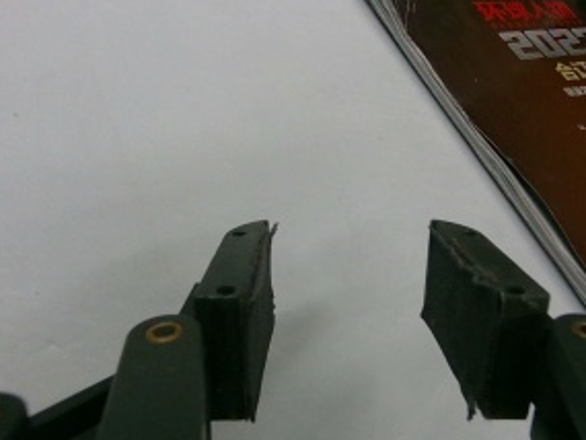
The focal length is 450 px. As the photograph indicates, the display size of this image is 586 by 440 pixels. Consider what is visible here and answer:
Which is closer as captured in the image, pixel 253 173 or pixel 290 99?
pixel 253 173

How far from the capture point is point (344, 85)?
0.656ft

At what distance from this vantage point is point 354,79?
20.4 cm

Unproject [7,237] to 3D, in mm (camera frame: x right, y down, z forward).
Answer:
(-83, 5, 133)

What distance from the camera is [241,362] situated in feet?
0.24

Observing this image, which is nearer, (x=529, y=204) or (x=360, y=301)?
(x=360, y=301)

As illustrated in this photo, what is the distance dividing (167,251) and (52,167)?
4.8 centimetres

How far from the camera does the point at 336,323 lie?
0.450 feet

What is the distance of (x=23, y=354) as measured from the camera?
0.381ft

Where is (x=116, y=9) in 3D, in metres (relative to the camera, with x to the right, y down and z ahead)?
(-0.077, -0.092, 0.197)

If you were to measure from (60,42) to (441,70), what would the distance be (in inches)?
6.51

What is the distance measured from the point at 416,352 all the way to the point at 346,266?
0.115ft

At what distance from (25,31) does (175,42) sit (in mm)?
56

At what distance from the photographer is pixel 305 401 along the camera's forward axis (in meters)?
0.12

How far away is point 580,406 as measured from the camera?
53 mm

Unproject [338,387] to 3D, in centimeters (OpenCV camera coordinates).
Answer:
(1.3, 4.8, 12.7)

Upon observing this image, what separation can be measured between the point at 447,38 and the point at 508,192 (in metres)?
0.10

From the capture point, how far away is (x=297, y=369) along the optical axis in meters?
0.13

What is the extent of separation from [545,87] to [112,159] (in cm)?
20.8

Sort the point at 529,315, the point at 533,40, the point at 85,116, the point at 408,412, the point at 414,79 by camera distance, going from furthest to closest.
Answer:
the point at 533,40 > the point at 414,79 > the point at 85,116 > the point at 408,412 > the point at 529,315

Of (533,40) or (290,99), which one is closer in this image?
(290,99)

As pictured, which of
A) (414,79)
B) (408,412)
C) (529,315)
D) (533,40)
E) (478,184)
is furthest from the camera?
(533,40)

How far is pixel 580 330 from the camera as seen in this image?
64 millimetres
